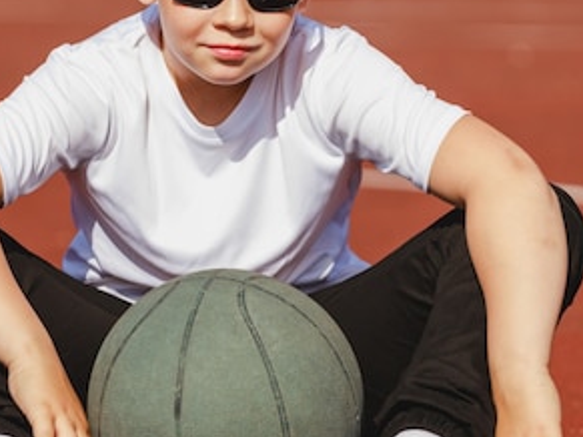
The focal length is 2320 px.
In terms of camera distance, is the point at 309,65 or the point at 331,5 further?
the point at 331,5

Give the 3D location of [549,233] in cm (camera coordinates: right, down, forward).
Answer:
(53, 3, 475)

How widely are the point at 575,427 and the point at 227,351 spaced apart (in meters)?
1.80

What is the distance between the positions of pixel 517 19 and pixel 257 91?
13.5 m

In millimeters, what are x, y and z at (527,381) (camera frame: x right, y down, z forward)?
(465, 321, 4583)

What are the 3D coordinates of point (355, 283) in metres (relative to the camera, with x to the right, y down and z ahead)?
(0.14, 0.14, 5.07)

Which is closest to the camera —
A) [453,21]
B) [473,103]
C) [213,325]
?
[213,325]

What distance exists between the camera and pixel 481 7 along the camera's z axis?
63.5ft

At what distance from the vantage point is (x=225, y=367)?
454 cm

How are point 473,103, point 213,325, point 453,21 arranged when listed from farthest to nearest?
point 453,21 → point 473,103 → point 213,325

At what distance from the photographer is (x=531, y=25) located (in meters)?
17.9

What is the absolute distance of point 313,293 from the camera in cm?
516

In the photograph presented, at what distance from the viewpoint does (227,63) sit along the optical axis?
4890 millimetres

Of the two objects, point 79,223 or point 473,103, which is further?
point 473,103

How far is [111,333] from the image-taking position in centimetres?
475

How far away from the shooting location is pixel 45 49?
52.2 ft

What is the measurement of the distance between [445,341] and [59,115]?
0.94 m

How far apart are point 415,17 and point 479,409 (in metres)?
13.7

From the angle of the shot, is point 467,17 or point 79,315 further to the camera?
point 467,17

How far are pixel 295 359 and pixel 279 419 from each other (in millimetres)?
136

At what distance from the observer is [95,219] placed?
5.18 m

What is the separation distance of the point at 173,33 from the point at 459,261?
30.6 inches

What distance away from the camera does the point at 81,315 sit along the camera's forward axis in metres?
5.00
